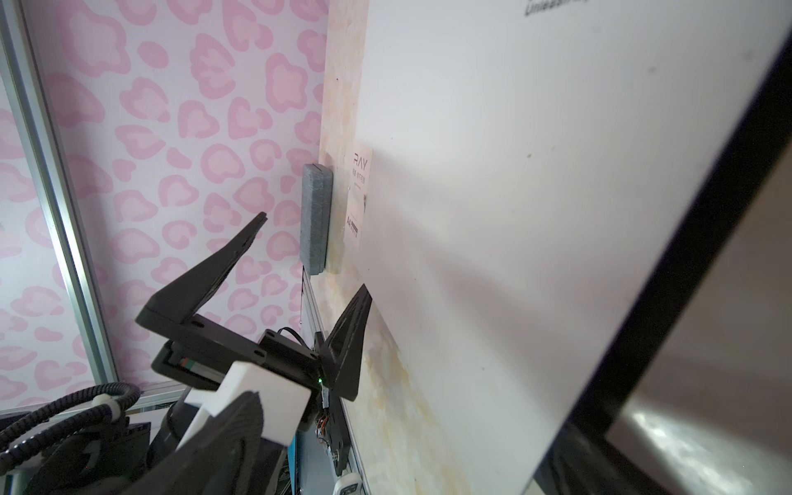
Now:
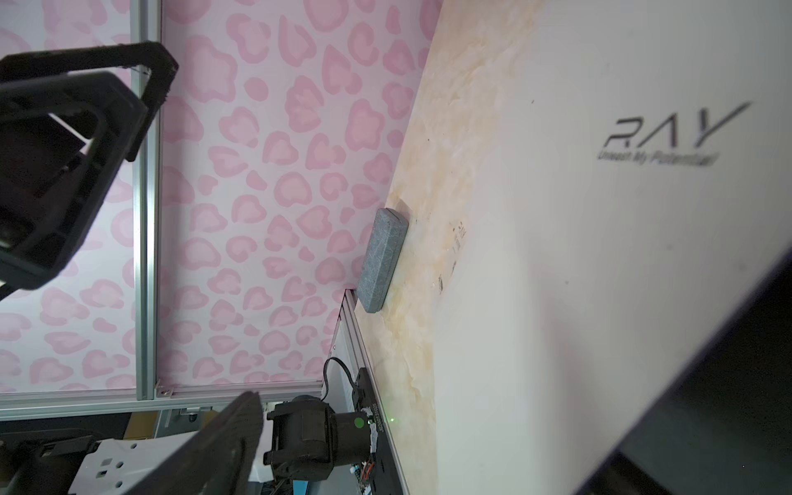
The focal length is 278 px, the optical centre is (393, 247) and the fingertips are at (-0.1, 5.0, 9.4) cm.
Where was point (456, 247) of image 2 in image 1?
[359, 181]
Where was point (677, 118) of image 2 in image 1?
out of view
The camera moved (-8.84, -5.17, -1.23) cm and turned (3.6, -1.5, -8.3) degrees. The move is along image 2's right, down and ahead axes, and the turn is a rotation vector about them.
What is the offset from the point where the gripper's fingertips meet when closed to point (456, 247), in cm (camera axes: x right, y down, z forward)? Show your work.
In image 1: (359, 181)
Lens distortion: small
Without the rotation = (359, 181) rotated by (-3.6, 1.5, 8.3) degrees = (375, 196)
Disparity in x = 375 - 456 = -81 px
Pixels from centre = 375 - 393 = -18 px
Depth = (focal length · move right - pixels from centre · move ahead) / disparity = (278 · (-8.84) - (-18) · (-1.23)) / (-81) = (-2457.52 - 22.14) / (-81) = -2479.66 / (-81) = 30.6 cm
Right of the camera = (x - centre x) · depth / focal length = (456 - 393) · 30.6 / 278 = 6.9 cm
Down from the camera = (y - centre y) · depth / focal length = (247 - 247) · 30.6 / 278 = 0.0 cm
Offset = (right, down, depth) - fingertips = (6.9, 0.0, 30.6) - (-0.1, 5.0, 9.4) = (7.0, -5.0, 21.2) cm
Between the fingers? no
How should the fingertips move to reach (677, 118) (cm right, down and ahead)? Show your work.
In image 1: out of view, so can't triangulate
Depth by eye ≈ 15.1 cm
Right of the camera ≈ 15.5 cm
Down from the camera ≈ -6.6 cm
Offset = (right, down, depth) - fingertips = (15.5, -6.6, 15.1) - (-0.1, 5.0, 9.4) = (15.6, -11.6, 5.7) cm
Between the fingers? no
